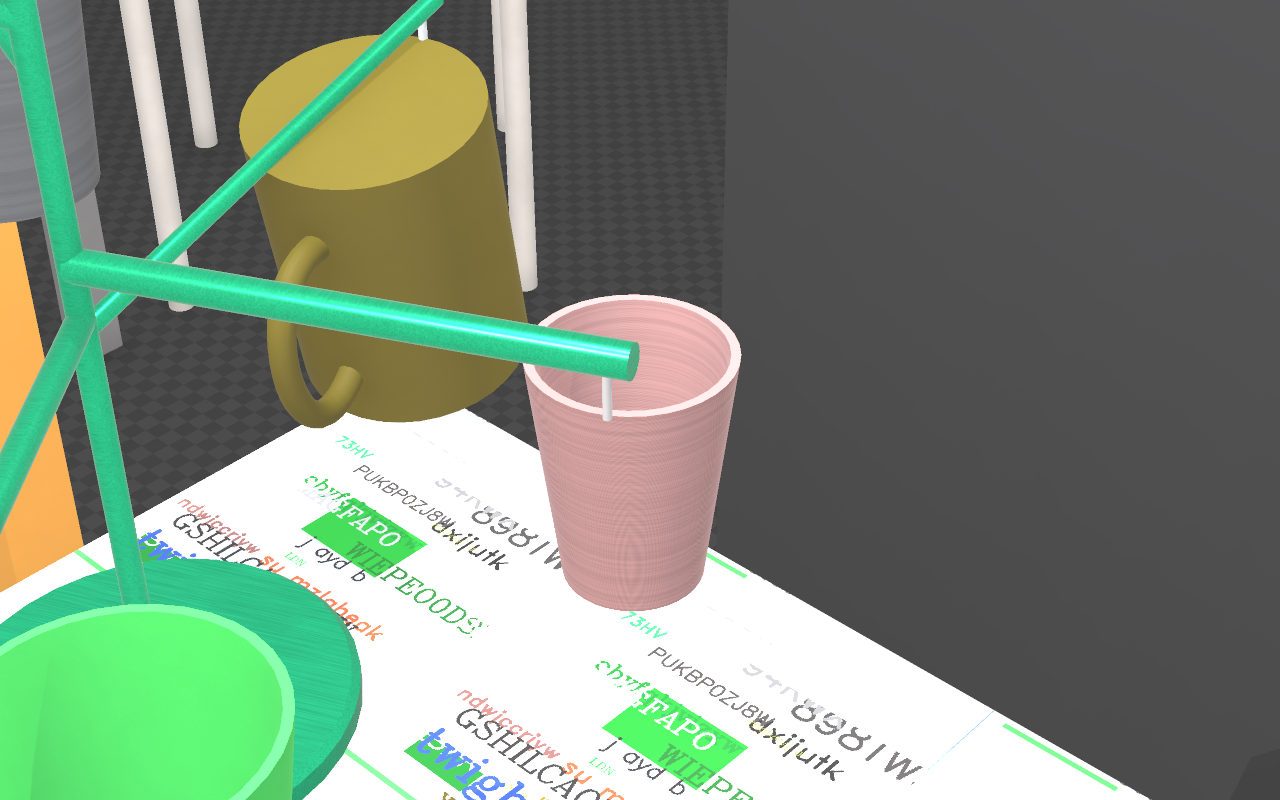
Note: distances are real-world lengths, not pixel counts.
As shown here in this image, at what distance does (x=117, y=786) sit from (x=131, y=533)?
0.450 feet

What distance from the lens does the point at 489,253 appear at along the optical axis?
71.6cm

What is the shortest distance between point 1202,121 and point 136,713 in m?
0.512

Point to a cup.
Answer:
[640, 461]

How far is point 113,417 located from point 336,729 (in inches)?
5.35

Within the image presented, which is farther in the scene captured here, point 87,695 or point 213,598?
point 213,598

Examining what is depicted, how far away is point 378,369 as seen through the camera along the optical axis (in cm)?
72.6

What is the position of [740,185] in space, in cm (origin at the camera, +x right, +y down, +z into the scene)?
(5.2, -11.1, 105.4)

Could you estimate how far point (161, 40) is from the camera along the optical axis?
9.225 ft

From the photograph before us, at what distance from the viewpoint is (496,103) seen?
2.574 meters

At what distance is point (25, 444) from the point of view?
57.0 cm

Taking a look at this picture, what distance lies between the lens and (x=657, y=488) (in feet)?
1.996

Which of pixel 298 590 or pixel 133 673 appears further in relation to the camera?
pixel 298 590

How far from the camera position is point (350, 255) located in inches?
27.07

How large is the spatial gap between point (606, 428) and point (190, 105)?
2.046 metres

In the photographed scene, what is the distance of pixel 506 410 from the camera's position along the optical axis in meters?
2.091

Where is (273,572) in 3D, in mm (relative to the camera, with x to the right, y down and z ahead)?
(-140, 66, 779)
